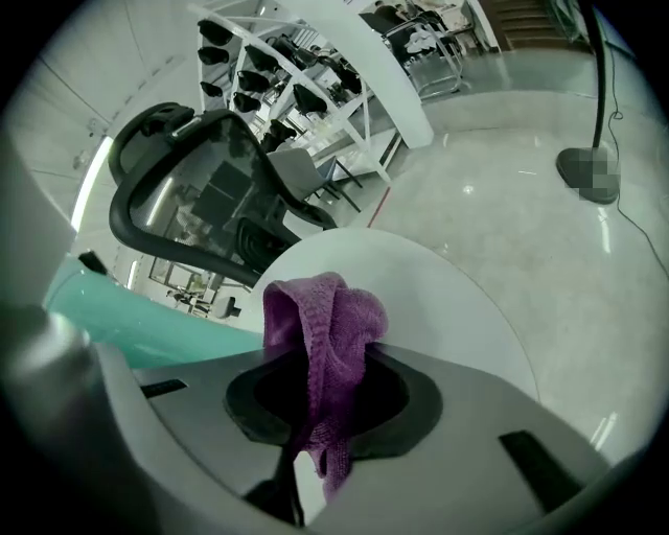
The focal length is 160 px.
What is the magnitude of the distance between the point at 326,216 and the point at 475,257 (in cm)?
73.7

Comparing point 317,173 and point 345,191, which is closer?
point 317,173

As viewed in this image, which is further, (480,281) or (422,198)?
(422,198)

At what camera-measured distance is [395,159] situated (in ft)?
4.21

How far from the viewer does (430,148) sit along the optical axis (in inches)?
41.53

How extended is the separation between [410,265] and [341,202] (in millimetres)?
1570

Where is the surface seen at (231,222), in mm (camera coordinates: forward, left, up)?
(401, 298, 114)

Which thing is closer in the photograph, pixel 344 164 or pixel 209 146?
pixel 209 146

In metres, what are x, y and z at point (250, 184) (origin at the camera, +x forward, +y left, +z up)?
(0.458, 0.281, 0.256)

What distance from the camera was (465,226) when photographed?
2.280 ft

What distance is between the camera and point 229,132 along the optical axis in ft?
1.16

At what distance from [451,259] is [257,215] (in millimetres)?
879

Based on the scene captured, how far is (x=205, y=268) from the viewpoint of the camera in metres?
0.31

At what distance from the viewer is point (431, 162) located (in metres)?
1.00

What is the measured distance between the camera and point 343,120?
84.0 centimetres

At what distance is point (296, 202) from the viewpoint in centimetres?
62.9

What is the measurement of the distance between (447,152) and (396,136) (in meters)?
0.52

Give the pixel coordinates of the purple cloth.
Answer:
(324, 335)
